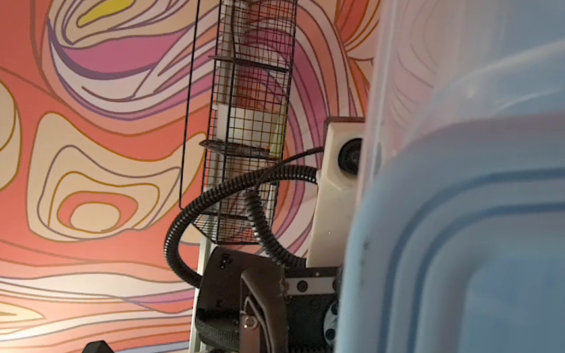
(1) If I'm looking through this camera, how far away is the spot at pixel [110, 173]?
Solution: 83.3 cm.
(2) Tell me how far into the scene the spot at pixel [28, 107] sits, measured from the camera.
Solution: 83.7 cm.
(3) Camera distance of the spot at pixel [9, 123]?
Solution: 84.4 cm.
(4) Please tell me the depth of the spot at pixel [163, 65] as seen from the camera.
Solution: 80.1 cm.
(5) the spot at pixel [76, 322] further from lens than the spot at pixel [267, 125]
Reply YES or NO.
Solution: YES.
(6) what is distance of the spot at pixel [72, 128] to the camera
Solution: 83.2 cm.
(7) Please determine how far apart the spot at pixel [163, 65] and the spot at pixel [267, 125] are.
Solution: 21.4 cm.
